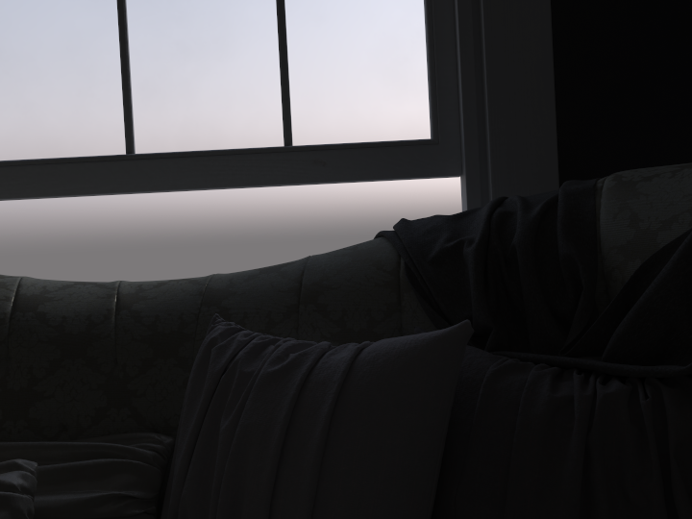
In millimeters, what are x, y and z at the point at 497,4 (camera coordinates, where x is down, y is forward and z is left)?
(-662, 2208, -393)

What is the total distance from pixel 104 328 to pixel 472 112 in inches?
43.4

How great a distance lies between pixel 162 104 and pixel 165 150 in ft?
0.41

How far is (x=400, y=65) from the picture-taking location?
232 cm

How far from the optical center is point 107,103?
2.32m

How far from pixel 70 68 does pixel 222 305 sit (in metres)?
0.97

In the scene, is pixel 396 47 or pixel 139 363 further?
pixel 396 47

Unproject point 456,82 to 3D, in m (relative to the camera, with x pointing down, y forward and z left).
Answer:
(-0.48, 2.29, -0.30)

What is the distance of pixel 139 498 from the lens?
1.50m

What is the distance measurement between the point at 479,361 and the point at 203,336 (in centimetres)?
57

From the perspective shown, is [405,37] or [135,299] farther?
[405,37]

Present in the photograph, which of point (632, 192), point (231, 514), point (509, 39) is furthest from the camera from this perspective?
point (509, 39)

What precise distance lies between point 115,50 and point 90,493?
4.26 feet

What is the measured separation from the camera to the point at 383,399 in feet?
4.29

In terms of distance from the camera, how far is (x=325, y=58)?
2.32m

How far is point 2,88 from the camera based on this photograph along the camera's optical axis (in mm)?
2320

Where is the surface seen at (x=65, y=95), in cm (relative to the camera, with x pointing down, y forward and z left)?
(-44, 232, 76)

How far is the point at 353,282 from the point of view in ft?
5.64

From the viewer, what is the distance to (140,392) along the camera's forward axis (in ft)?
5.45

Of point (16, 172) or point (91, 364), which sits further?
point (16, 172)

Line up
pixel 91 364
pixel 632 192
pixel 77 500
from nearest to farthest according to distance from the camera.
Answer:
pixel 77 500 → pixel 632 192 → pixel 91 364

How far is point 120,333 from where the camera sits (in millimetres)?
1717

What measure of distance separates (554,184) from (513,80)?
0.29m
